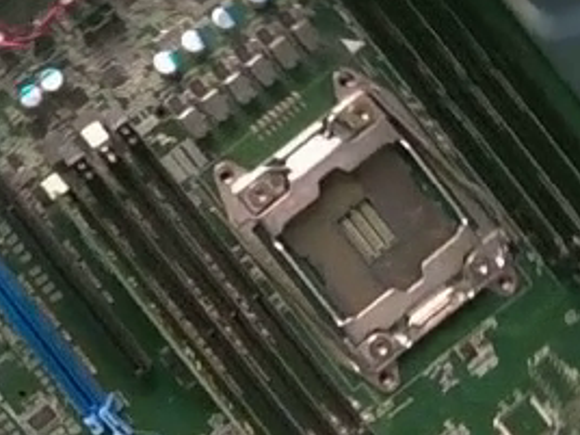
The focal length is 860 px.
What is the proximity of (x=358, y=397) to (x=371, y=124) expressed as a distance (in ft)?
0.33

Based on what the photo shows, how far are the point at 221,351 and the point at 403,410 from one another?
2.80 inches

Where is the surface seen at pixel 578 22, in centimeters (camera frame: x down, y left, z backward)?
(-6.6, -9.7, -29.7)

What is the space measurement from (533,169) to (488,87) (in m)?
0.04

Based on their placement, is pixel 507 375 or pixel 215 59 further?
pixel 507 375

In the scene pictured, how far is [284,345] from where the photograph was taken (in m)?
0.32

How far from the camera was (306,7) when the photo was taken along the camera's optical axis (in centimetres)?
31.5

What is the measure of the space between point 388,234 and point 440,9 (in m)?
0.09

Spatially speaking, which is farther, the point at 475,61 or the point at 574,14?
the point at 475,61

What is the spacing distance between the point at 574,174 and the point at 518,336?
64 mm

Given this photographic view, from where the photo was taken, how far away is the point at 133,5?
307 millimetres

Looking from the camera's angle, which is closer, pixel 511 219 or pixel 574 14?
pixel 574 14

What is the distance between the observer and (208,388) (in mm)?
312

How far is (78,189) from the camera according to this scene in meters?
0.30

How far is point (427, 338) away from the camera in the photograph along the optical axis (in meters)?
0.33

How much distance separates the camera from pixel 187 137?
0.31 m

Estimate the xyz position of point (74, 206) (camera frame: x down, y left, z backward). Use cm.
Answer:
(-0.4, 7.8, -30.1)

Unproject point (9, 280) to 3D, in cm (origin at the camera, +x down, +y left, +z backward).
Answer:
(2.3, 10.0, -29.8)

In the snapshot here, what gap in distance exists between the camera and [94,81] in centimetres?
30.6

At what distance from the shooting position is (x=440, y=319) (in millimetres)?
322

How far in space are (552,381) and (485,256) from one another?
54 millimetres
